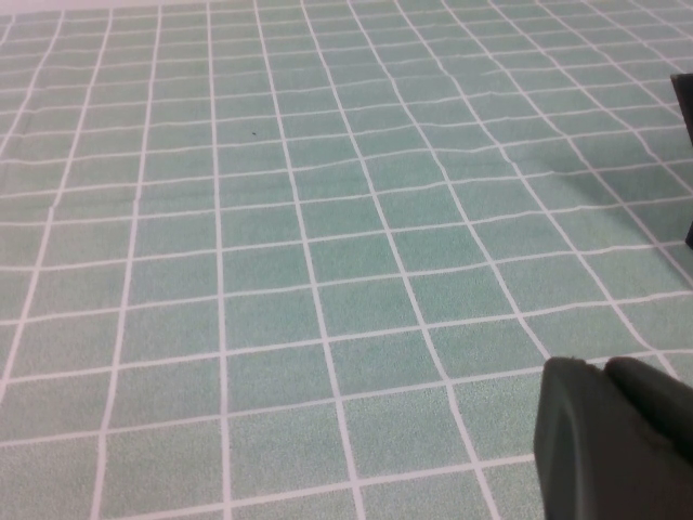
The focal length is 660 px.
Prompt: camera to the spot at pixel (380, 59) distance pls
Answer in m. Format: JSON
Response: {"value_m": 0.57}

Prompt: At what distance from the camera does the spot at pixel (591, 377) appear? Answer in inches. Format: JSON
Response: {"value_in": 4}

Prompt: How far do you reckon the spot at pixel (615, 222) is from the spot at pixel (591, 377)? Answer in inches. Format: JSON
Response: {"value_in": 12}

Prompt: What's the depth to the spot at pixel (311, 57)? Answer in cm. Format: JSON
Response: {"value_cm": 57}

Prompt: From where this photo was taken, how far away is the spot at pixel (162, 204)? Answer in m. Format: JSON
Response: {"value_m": 0.40}

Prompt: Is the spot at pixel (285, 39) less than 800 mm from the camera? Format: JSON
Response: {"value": true}

